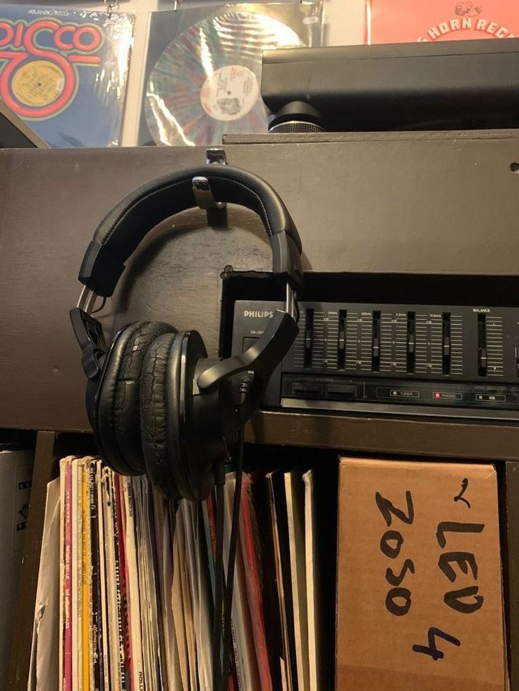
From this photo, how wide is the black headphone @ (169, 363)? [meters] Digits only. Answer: 0.142
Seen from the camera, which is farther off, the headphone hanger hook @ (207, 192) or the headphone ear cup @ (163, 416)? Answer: headphone hanger hook
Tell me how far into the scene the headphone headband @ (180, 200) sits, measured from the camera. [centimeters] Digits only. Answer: 59.8
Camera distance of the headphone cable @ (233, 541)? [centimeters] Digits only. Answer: 48.8
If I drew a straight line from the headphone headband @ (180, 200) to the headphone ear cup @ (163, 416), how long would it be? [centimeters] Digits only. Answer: 21.5
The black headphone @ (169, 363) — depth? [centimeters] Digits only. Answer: 47.2
